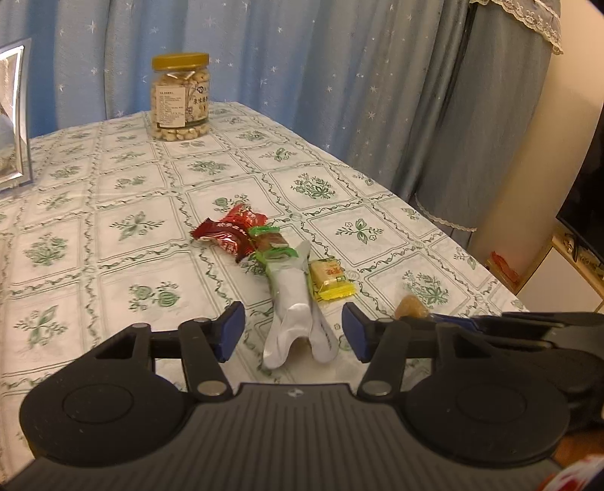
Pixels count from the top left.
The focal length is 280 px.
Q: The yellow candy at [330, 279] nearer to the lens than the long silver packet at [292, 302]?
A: No.
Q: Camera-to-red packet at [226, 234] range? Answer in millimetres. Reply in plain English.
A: Looks like 227 mm.
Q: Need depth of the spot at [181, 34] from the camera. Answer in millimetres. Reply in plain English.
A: Roughly 506 mm.
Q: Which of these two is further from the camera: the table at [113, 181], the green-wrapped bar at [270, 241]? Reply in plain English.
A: It's the table.
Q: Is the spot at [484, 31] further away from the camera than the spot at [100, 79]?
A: Yes.
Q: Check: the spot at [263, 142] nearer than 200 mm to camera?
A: No.
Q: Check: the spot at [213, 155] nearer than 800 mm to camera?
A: Yes.
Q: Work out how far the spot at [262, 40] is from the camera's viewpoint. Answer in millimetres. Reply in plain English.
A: Somewhere near 644 mm.
